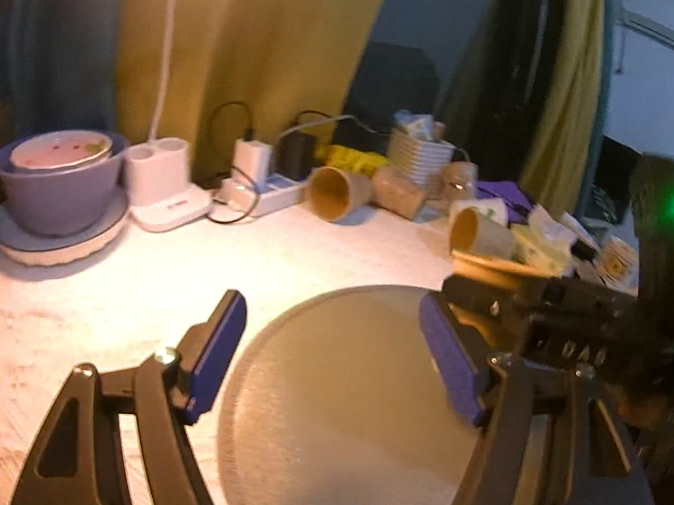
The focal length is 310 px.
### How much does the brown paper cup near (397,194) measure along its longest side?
0.086 meters

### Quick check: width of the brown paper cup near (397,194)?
0.060 meters

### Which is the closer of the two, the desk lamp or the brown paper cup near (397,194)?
The desk lamp

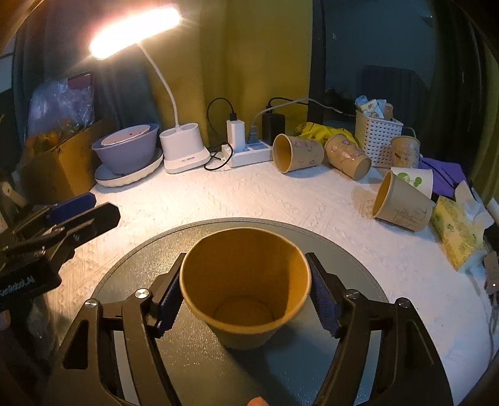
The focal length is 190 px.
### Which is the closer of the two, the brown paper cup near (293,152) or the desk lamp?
The brown paper cup

